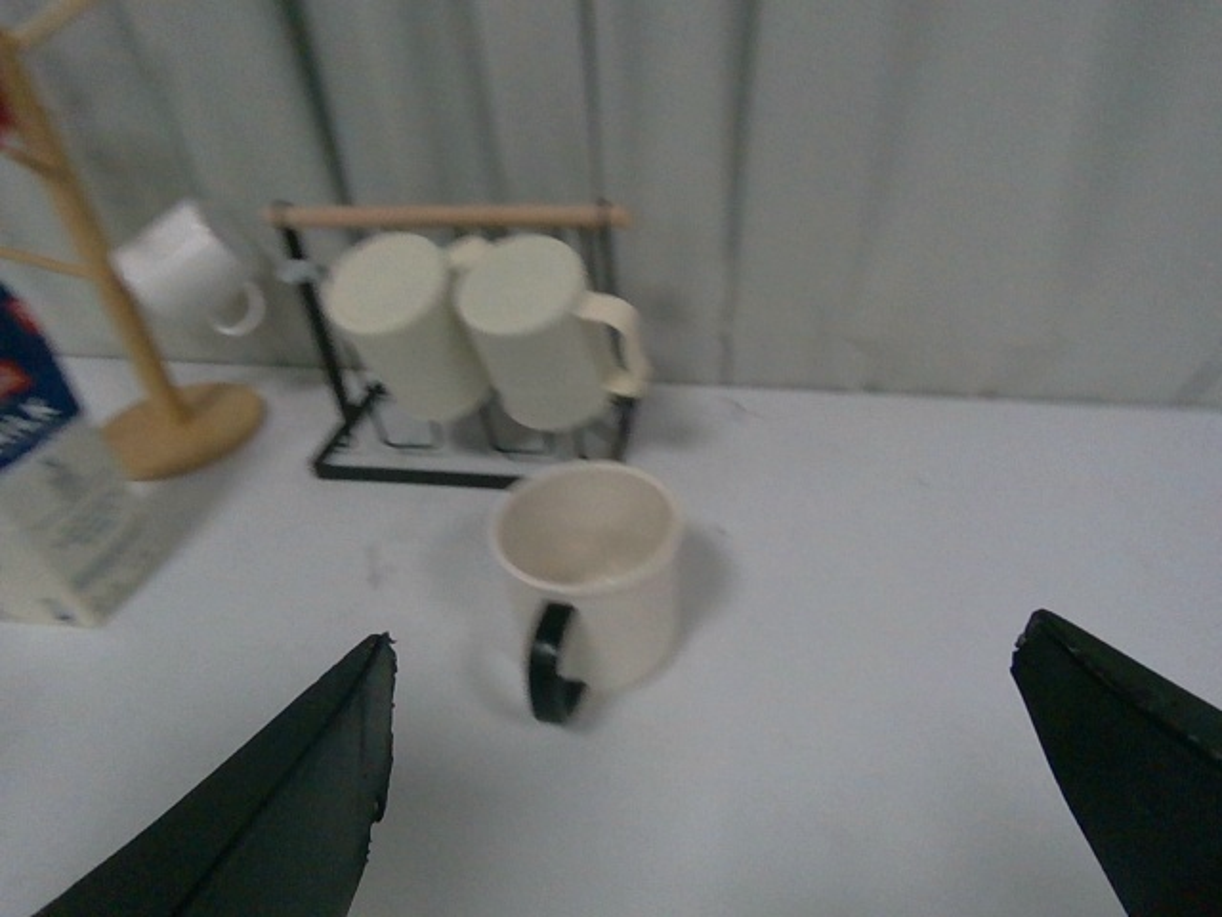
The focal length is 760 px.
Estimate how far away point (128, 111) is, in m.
0.54
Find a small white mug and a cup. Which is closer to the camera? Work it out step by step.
Small white mug: pixel (188, 266), depth ≈ 52.7 cm
Cup: pixel (587, 533), depth ≈ 44.2 cm
Compare the depths: 44.2 < 52.7
Answer: cup
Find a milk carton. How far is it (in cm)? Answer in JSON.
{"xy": [79, 553], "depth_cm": 44.0}
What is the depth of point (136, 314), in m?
0.56
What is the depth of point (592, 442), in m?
0.57
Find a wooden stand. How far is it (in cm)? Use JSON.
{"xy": [172, 434], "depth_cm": 60.0}
